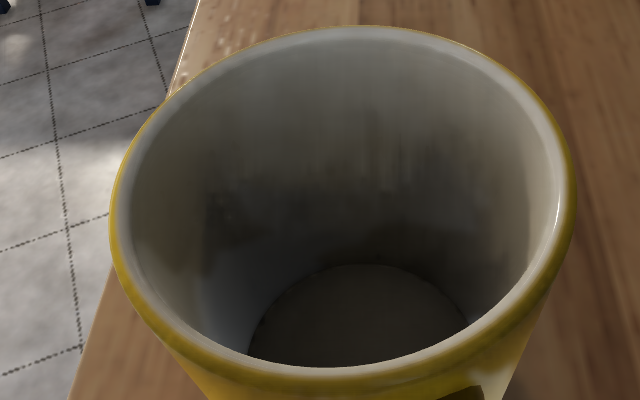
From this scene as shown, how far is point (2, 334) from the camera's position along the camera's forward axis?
49.22 inches

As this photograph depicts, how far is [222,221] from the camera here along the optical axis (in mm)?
146

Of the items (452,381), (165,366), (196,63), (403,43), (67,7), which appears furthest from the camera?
(67,7)

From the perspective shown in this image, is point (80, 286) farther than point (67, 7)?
No

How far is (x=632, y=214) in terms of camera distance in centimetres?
20.1

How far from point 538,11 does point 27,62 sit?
6.175 feet

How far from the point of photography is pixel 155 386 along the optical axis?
7.18 inches

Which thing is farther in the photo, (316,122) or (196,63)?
(196,63)

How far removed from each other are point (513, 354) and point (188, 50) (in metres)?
0.231

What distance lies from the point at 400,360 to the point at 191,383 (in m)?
0.118

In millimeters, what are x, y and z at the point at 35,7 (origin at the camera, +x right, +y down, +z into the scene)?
(-967, -654, 2018)

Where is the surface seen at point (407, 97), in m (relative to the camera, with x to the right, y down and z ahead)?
(0.020, -0.023, 0.133)

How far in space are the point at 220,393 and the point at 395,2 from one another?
0.239 meters

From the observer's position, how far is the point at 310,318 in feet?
0.600

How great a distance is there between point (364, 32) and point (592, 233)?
0.120 metres

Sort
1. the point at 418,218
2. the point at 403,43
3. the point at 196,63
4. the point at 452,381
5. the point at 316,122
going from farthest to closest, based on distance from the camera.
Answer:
the point at 196,63 → the point at 418,218 → the point at 316,122 → the point at 403,43 → the point at 452,381

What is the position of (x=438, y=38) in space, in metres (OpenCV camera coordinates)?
(0.024, -0.033, 0.120)

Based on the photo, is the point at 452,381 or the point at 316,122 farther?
the point at 316,122

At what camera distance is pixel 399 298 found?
0.603 feet

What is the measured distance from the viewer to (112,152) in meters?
1.548

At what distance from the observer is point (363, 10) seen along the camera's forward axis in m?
0.288

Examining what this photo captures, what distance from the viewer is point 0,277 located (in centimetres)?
134.1

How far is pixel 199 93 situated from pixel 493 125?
0.060 m
